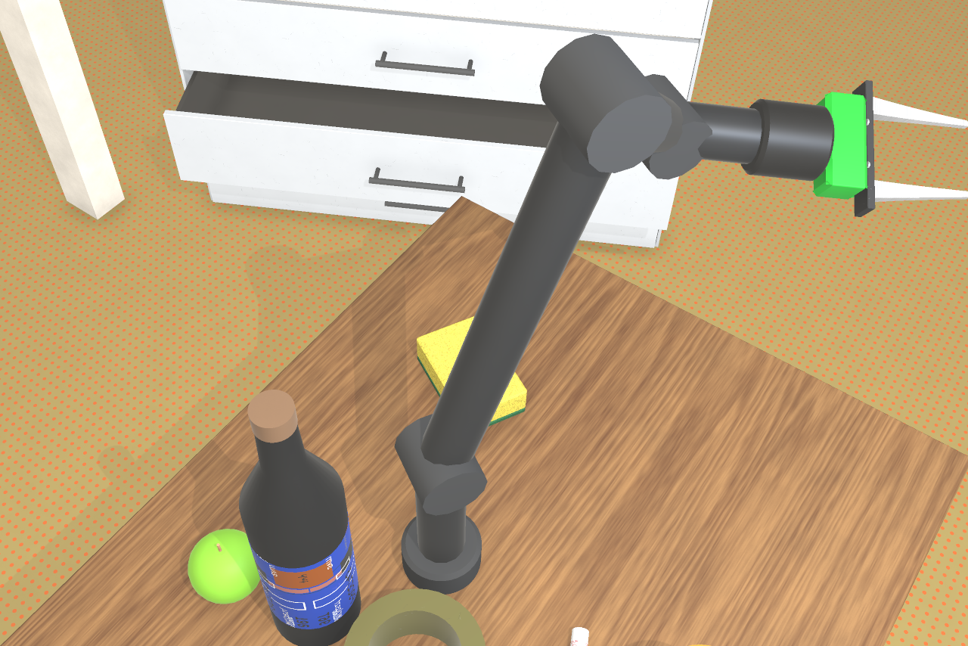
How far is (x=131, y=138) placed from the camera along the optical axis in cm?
227.0

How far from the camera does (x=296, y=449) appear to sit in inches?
27.93

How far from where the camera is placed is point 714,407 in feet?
3.476

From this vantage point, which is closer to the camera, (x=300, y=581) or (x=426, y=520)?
(x=300, y=581)

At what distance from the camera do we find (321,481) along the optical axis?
749 millimetres

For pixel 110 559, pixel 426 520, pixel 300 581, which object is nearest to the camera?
pixel 300 581

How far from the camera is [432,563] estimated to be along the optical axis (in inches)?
35.76

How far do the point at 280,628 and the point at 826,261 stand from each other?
1522mm

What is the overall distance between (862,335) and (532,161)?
2.327ft

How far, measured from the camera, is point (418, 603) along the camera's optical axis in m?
0.872

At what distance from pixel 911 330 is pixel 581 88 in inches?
63.19

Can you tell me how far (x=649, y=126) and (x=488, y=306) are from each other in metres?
0.171

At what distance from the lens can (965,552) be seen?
5.603 feet

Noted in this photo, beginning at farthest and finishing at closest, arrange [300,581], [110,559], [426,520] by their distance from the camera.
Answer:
[110,559] > [426,520] > [300,581]

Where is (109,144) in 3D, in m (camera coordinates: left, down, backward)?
(0.793, -0.377, -2.257)

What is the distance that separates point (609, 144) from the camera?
584 mm

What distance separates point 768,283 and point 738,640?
49.04 inches

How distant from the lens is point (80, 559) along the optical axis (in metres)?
1.663

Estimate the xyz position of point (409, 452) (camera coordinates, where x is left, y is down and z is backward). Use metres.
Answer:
(0.057, 0.099, -0.810)

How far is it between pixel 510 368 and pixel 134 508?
3.880 feet

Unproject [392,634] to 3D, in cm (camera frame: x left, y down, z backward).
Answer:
(7.7, 26.0, -89.0)

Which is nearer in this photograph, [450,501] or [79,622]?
[450,501]
